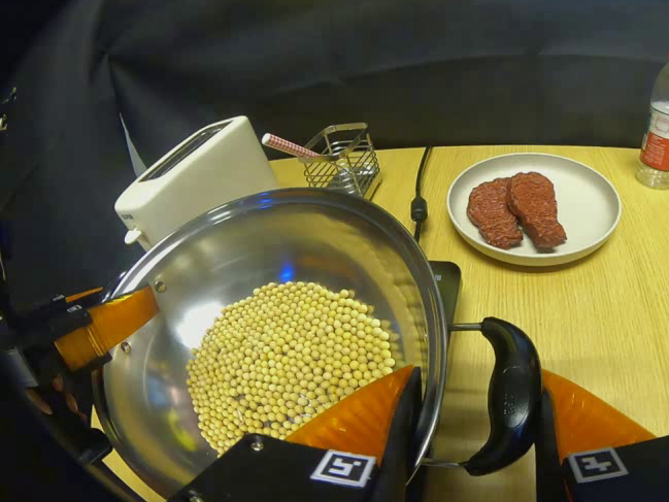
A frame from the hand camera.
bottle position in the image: 665,120
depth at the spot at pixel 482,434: 20 centimetres
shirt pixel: Can't see any shirt
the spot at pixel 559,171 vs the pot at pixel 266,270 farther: The spot at pixel 559,171
